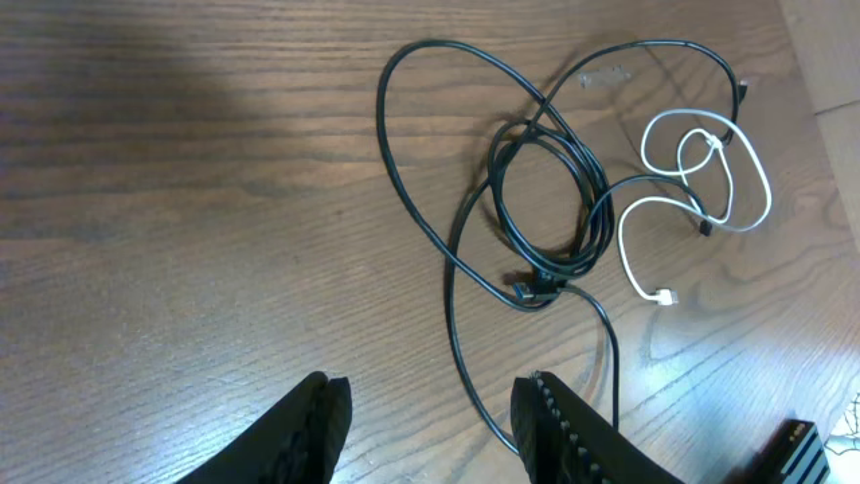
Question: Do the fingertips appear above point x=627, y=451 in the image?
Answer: yes

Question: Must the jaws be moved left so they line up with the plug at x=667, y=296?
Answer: no

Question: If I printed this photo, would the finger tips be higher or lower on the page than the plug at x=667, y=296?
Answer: lower

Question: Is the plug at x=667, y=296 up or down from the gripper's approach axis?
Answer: down

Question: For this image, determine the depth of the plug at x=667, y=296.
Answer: 42 cm

